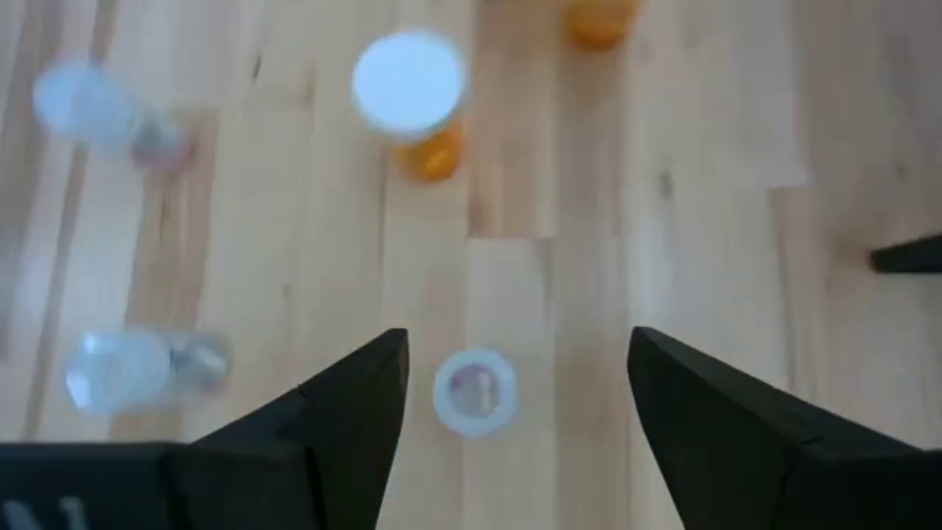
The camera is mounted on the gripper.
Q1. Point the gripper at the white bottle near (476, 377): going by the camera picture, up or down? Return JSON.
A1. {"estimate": "down"}

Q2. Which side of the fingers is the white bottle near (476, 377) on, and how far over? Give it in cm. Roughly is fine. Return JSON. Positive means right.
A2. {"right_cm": -1}

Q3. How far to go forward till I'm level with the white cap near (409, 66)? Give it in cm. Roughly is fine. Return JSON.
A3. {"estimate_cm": 11}

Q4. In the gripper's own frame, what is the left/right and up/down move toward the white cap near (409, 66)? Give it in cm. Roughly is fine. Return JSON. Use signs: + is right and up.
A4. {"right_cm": -4, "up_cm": 6}

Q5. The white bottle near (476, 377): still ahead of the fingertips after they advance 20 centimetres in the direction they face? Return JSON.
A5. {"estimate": false}

